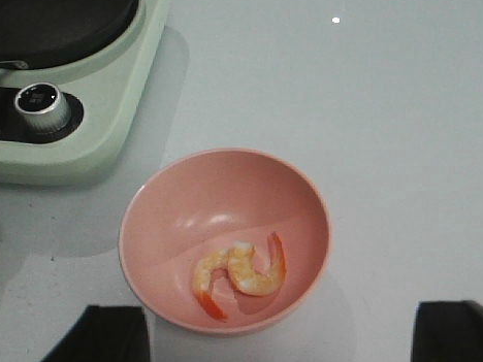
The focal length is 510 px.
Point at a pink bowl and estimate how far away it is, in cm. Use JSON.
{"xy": [213, 199], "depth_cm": 37.2}
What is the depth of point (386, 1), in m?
0.550
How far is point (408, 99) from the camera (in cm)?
47.0
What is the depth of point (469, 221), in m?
0.399
